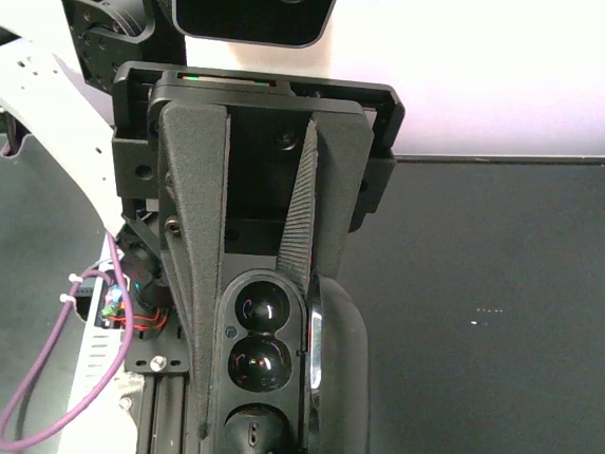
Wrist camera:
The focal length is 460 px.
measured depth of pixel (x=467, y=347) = 52.7 cm
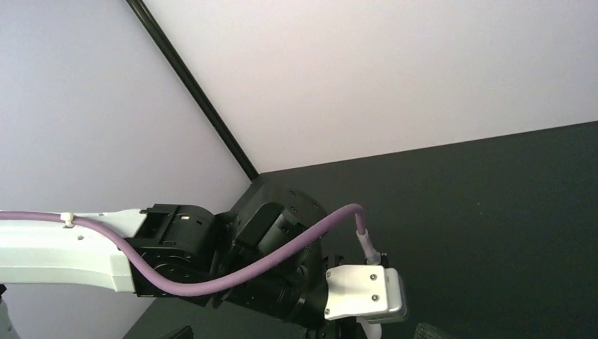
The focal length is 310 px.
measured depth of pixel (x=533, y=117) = 60.0 cm
